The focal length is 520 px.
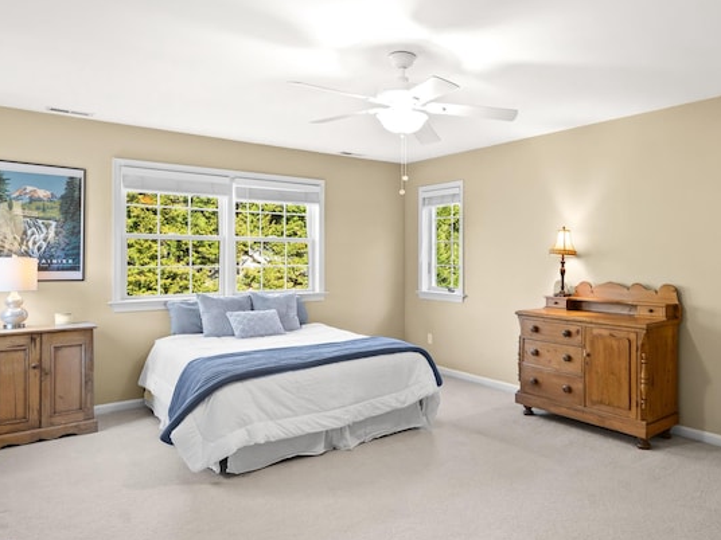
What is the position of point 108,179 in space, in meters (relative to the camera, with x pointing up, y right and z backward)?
(0.81, -2.26, -4.53)

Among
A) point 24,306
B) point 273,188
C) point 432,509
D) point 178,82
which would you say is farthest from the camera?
point 273,188

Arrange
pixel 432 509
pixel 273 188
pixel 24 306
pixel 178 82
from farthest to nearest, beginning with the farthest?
pixel 273 188 → pixel 24 306 → pixel 178 82 → pixel 432 509

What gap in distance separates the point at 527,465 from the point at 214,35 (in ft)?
10.8

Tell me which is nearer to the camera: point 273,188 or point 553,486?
point 553,486

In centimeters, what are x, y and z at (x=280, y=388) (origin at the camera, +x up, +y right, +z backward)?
(-79, -54, -348)

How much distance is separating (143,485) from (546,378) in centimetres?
323

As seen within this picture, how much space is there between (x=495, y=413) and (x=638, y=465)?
1288 mm

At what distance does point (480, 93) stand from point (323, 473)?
9.35 feet

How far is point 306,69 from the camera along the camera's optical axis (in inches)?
128

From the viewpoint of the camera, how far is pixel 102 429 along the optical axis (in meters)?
4.12

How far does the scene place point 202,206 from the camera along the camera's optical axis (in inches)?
204

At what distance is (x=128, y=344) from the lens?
467 cm

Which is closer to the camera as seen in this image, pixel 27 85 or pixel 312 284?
pixel 27 85

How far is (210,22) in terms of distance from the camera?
259 centimetres

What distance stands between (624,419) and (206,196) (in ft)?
13.6

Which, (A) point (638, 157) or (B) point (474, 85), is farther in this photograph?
(A) point (638, 157)

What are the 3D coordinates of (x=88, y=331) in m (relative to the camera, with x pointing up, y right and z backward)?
(-0.48, -2.14, -4.01)

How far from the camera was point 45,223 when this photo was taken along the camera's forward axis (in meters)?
4.22

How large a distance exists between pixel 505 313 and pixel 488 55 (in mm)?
3079

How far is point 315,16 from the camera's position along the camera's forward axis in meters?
2.54

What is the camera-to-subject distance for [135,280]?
489 cm

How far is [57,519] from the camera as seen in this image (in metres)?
2.72
